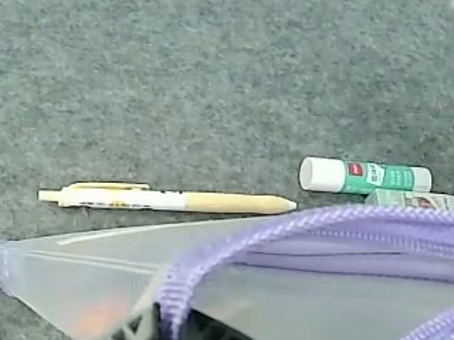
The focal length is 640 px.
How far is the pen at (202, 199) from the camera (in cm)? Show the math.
Actual size ≈ 14.5 cm
Endpoints: (38, 192), (295, 203)
Size in pixels = √((295 − 38)² + (203 − 192)²) = 257 px
Depth = focal length × actual size / size in pixels = 640 × 14.5 / 257 = 36.1 cm
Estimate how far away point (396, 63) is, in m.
0.463
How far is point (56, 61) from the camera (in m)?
0.383
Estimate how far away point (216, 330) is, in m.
0.127
